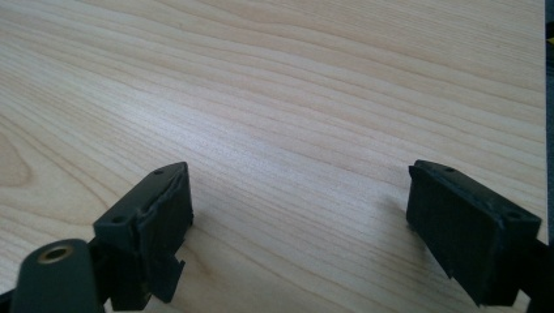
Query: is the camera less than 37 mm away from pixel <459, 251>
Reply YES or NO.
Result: NO
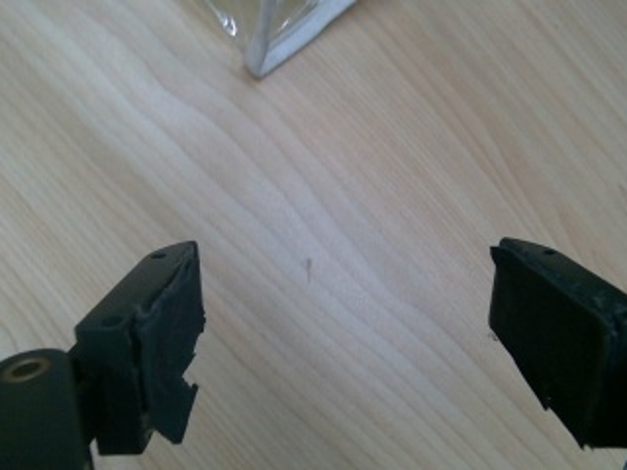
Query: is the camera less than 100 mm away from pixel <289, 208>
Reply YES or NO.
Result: NO
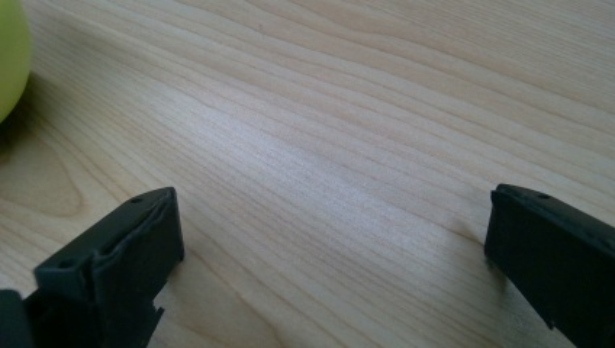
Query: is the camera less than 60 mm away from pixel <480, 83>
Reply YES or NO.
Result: NO
